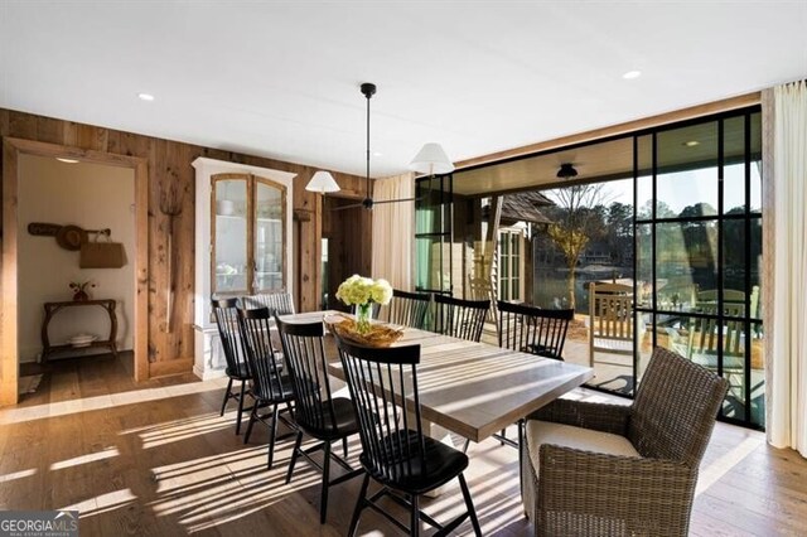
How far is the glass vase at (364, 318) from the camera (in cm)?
257.0
